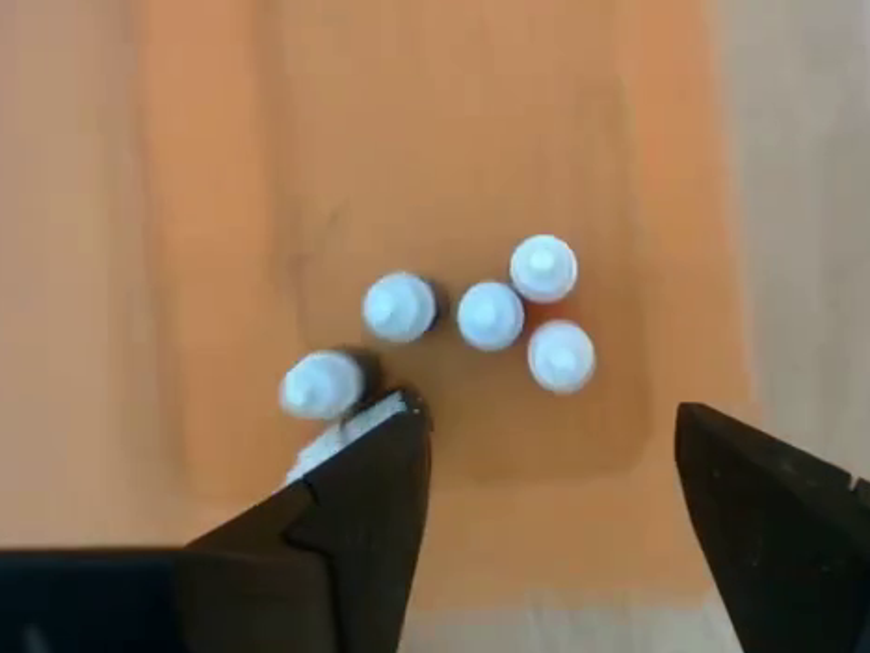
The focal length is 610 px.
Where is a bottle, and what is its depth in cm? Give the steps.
Location: (541, 257)
Edge pixels: (510, 268), (577, 268)
Span in pixels = 577 - 510 = 67 px
Physical span ≈ 1.9 cm
Distance = focal length · physical span / span in pixels = 610 · 1.9 / 67 = 17.3 cm
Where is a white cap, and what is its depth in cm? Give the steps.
Location: (558, 346)
Edge pixels: (561, 320), (561, 393)
Span in pixels = 393 - 320 = 73 px
Physical span ≈ 2.1 cm
Distance = focal length · physical span / span in pixels = 610 · 2.1 / 73 = 17.5 cm
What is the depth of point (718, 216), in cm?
18.5
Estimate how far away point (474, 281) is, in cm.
19.1
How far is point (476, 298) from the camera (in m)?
0.170
